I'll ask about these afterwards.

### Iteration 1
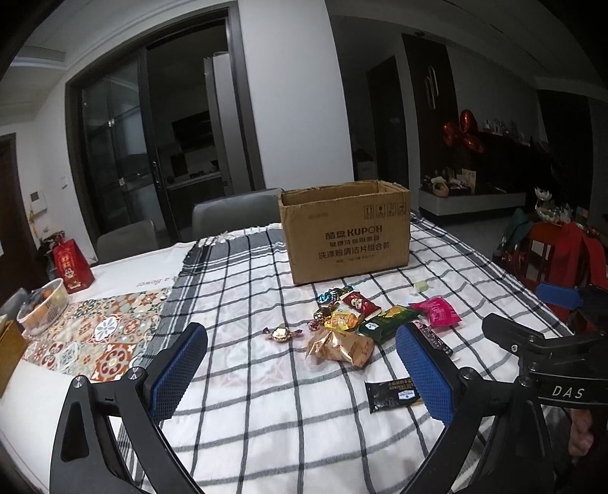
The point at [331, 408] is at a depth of 21 centimetres.
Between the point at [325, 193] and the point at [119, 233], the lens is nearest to the point at [325, 193].
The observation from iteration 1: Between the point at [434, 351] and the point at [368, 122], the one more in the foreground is the point at [434, 351].

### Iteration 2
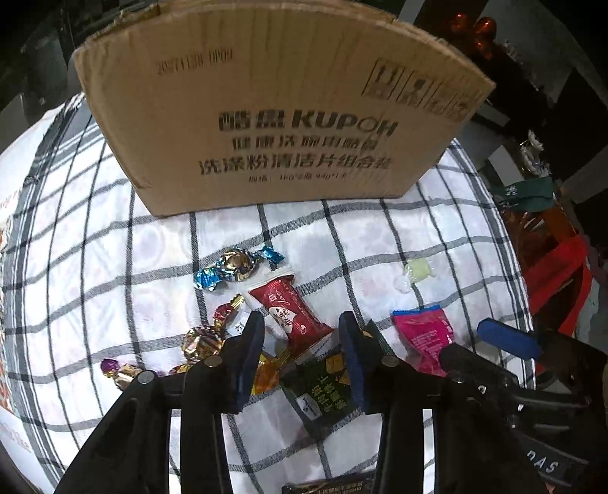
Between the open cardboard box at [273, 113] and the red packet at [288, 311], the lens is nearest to the open cardboard box.
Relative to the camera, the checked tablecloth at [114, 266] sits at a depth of 15 centimetres.
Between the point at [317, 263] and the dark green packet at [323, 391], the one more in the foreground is the dark green packet at [323, 391].

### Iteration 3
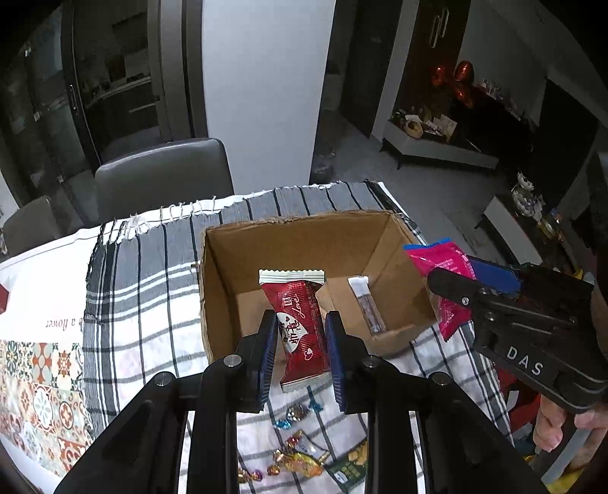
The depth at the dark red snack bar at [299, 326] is 11 centimetres.

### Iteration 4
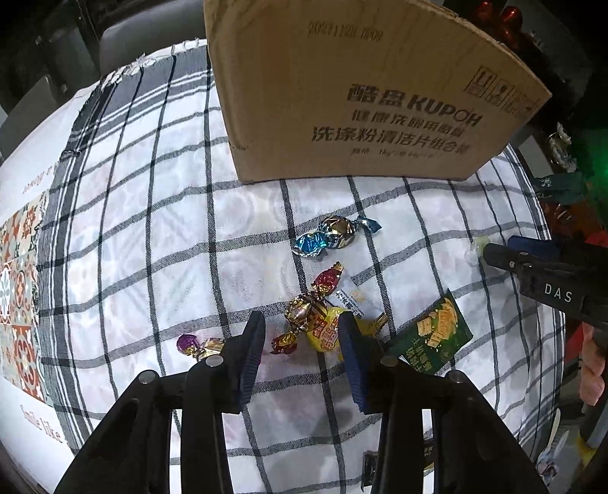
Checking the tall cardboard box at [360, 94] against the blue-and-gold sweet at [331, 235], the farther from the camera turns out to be the blue-and-gold sweet.
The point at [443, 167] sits 17 centimetres from the camera.
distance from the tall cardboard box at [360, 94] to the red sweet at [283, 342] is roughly 15 centimetres
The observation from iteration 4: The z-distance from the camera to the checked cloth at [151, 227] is 16 centimetres.
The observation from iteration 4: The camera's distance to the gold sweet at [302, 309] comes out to 14 centimetres.
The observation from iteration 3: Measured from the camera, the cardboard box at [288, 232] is 26 centimetres away.
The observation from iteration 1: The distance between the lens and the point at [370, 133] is 318 centimetres.
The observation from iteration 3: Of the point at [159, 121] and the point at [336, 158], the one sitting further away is the point at [336, 158].
